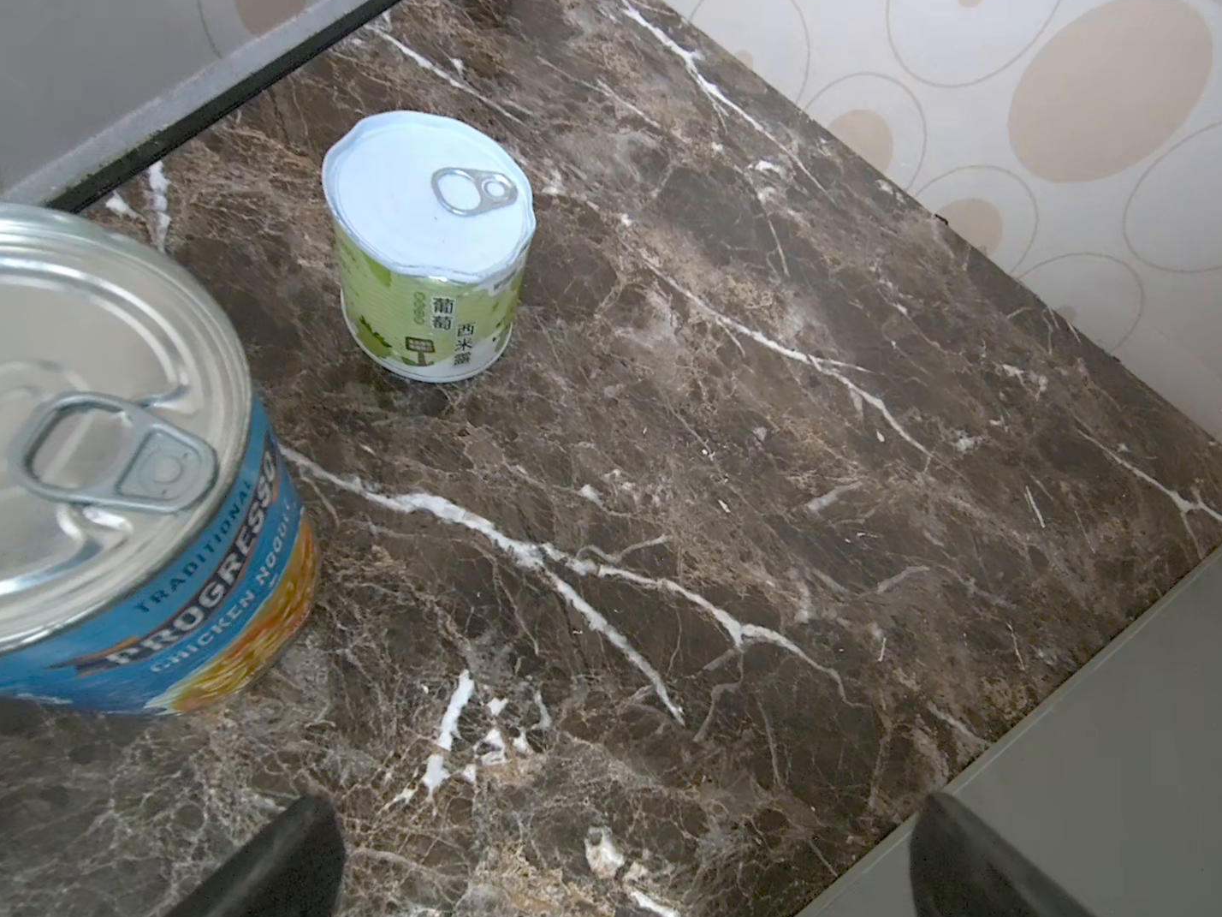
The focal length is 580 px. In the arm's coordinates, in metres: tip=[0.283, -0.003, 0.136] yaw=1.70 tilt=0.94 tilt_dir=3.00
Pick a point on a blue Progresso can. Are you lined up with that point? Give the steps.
Blue Progresso can: at (20, 437)
Spot straight below the gripper: (490, 808)
Error right in the picture ≈ -0.107 m
Error up in the picture ≈ 0.062 m
Picture right, in the arm's axes = (cos(yaw), sin(yaw)) = (cos(1.70), sin(1.70)) = (-0.129, 0.992)
Picture up, in the arm's axes = (-sin(yaw), cos(yaw)) = (-0.992, -0.129)
Move = error right × picture right + error up × picture up = -0.107 × (-0.129, 0.992) + 0.062 × (-0.992, -0.129) = (-0.048, -0.114) m
New position = tip + move = (0.283, -0.003) + (-0.048, -0.114) = (0.235, -0.117) m
Length of the move = √((-0.048)² + (-0.114)²) = 0.124 m
Lined up (within 0.02 m)? 0.124 ≥ 0.02, so no
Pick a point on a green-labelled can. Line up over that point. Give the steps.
Green-labelled can: at (430, 248)
Spot straight below the gripper: (490, 808)
Error right in the picture ≈ -0.045 m
Error up in the picture ≈ 0.171 m
Picture right, in the arm's axes = (cos(yaw), sin(yaw)) = (cos(1.70), sin(1.70)) = (-0.129, 0.992)
Picture up, in the arm's axes = (-sin(yaw), cos(yaw)) = (-0.992, -0.129)
Move = error right × picture right + error up × picture up = -0.045 × (-0.129, 0.992) + 0.171 × (-0.992, -0.129) = (-0.164, -0.067) m
New position = tip + move = (0.283, -0.003) + (-0.164, -0.067) = (0.119, -0.070) m
Length of the move = √((-0.164)² + (-0.067)²) = 0.177 m
Lined up before the move (within 0.02 m)? 0.177 ≥ 0.02, so no
